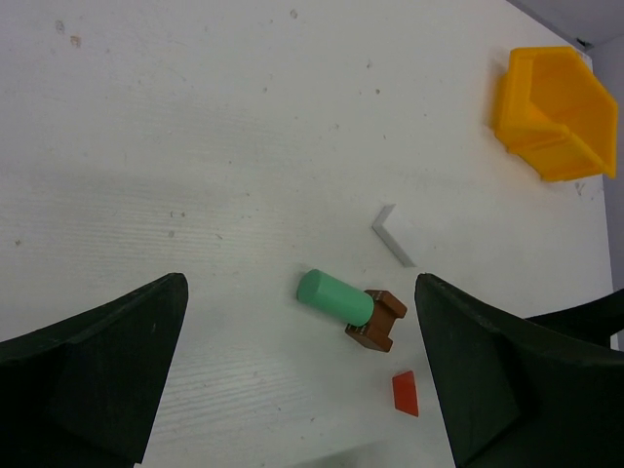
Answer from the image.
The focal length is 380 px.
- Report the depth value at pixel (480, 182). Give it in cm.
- about 46.7 cm
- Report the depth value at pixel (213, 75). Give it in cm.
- about 28.8 cm
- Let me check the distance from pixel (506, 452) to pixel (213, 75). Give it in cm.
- about 29.3 cm
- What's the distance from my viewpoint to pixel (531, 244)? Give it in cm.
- about 52.2 cm
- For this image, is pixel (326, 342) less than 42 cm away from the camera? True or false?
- true
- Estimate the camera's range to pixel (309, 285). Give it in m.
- about 0.297 m
